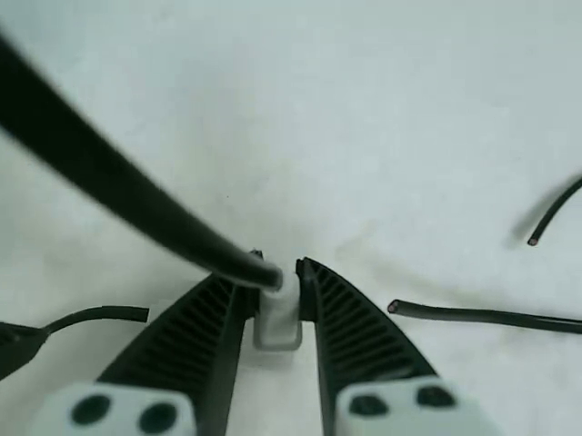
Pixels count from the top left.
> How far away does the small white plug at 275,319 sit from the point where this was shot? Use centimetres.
About 12.1 centimetres
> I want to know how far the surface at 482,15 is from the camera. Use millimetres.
About 196 millimetres
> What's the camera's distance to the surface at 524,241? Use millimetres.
About 161 millimetres
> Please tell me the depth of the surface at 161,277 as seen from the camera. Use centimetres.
About 17.9 centimetres
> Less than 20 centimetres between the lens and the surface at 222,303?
Yes
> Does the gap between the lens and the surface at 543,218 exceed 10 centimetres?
Yes
